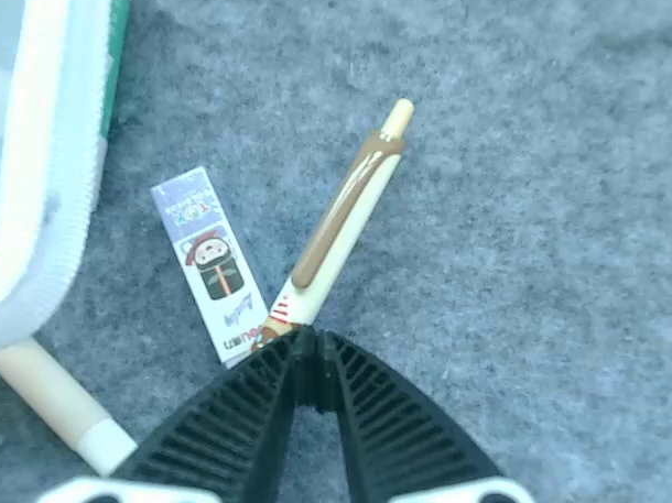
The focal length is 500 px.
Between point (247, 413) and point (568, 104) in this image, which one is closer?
point (247, 413)

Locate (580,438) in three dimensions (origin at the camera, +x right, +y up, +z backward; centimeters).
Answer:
(6.2, -4.8, -12.6)

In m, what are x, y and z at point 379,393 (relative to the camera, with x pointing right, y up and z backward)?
(0.009, -0.029, -0.100)

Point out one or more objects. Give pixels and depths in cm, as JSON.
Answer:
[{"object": "cream-and-brown pen", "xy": [343, 231], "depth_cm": 11.8}]

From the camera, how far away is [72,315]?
150mm

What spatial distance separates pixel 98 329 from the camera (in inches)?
5.82

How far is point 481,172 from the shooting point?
138 mm

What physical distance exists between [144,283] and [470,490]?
0.109 meters

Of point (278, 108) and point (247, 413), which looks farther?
point (278, 108)

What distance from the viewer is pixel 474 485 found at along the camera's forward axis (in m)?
0.075

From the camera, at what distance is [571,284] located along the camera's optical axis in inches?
5.15

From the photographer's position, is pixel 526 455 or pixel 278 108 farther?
pixel 278 108

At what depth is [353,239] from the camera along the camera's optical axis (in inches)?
4.71

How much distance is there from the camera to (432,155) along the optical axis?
141 mm

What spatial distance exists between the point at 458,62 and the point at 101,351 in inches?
5.25

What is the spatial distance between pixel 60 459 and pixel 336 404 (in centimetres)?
8.9

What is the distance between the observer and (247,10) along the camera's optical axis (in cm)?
15.6

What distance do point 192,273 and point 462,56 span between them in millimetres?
98
